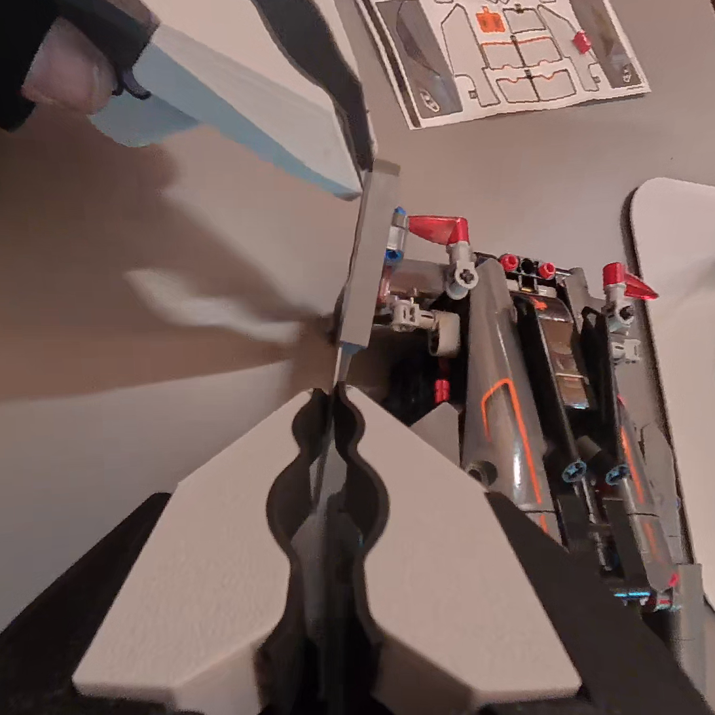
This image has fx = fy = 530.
Input: I want the one farther from the camera, the panel located at (369, 255) or the spot at (414, 507).
A. the spot at (414, 507)
B. the panel located at (369, 255)
Output: B
Input: From the spot at (712, 71), how far is the panel located at (369, 255)?
A. 12.7 inches
B. 24.3 inches
Output: A
Input: Tell me the distance from the viewpoint to the spot at (2, 646).
A. 2.3 inches
B. 1.3 inches
Output: A
Input: Tell me how far into the scene the spot at (357, 151) sits, measured from the camera.
A. 6.3 inches
B. 3.1 inches
Output: A
